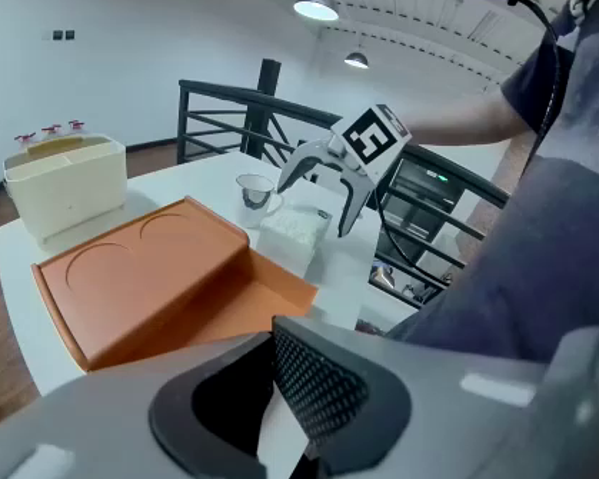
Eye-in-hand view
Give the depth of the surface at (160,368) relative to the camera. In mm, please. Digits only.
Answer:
63
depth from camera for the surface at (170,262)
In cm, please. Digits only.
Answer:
21.9
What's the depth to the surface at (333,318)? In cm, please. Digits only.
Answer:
32.2
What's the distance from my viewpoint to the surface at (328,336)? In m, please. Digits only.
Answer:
0.089
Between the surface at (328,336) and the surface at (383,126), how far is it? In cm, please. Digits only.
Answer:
22.8
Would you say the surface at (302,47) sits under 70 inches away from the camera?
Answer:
No.
